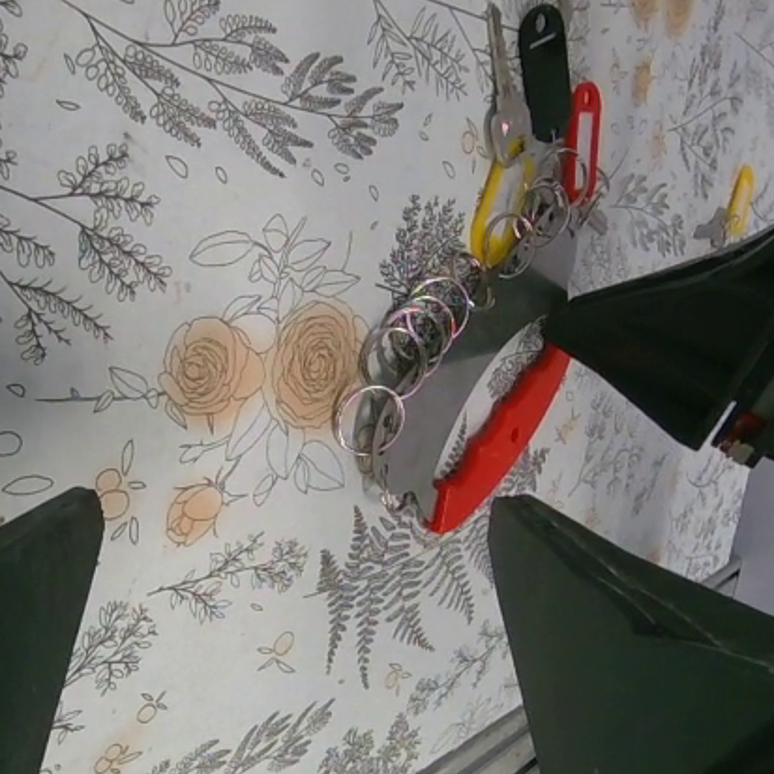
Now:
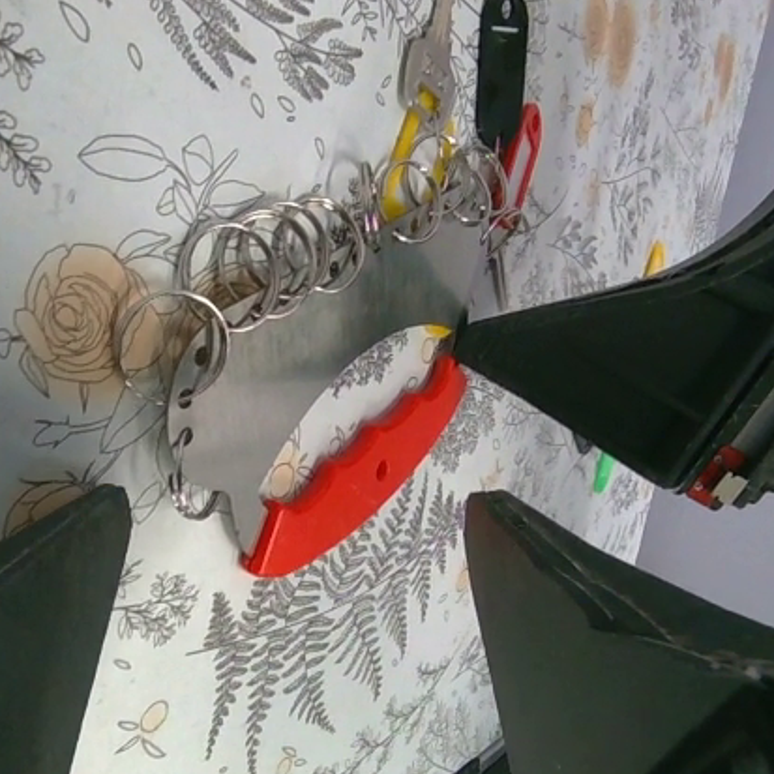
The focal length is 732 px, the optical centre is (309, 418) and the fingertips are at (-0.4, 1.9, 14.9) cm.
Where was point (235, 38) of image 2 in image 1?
[294, 133]
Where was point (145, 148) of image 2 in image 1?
[235, 238]
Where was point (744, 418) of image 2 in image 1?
[758, 390]
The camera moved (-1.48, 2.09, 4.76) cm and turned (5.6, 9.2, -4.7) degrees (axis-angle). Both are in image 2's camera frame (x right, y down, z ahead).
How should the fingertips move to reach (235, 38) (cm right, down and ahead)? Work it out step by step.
In image 1: (294, 133)
Lens distortion: small
With the camera's turn undone = (294, 133) rotated by (-5.6, -9.2, 4.7) degrees = (198, 204)
Parallax in y = 204 − 38 = 166 px
Pixels from centre = 204 − 418 = -214 px
Depth = (focal length × move down − pixels from centre × move ahead) ÷ parallax = (732 × 2.09 − (-214) × 4.76) ÷ 166 = (1529.88 − (-1018.64)) ÷ 166 = 2548.52 ÷ 166 = 15.4 cm
Right of the camera = (x − centre x) × depth ÷ focal length = (235 − 309) × 15.4 ÷ 732 = -1.6 cm
Down from the camera = (y − centre y) × depth ÷ focal length = (38 − 418) × 15.4 ÷ 732 = -8.0 cm
From the fingertips = (right, down, depth) − fingertips = (-1.6, -8.0, 15.4) − (-0.4, 1.9, 14.9) = (-1.2, -9.9, 0.5) cm
Between the fingers? no
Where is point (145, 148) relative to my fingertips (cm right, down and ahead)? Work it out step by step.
In image 1: (235, 238)
Lens distortion: small
With the camera's turn undone = (235, 238) rotated by (-5.6, -9.2, 4.7) degrees = (128, 298)
Parallax in y = 298 − 148 = 150 px
Pixels from centre = 298 − 418 = -120 px
Depth = (focal length × move down − pixels from centre × move ahead) ÷ parallax = (732 × 2.09 − (-120) × 4.76) ÷ 150 = (1529.88 − (-571.2)) ÷ 150 = 2101.08 ÷ 150 = 14.0 cm
Right of the camera = (x − centre x) × depth ÷ focal length = (145 − 309) × 14.0 ÷ 732 = -3.1 cm
Down from the camera = (y − centre y) × depth ÷ focal length = (148 − 418) × 14.0 ÷ 732 = -5.2 cm
From the fingertips = (right, down, depth) − fingertips = (-3.1, -5.2, 14.0) − (-0.4, 1.9, 14.9) = (-2.7, -7.1, -0.9) cm
Between the fingers? no
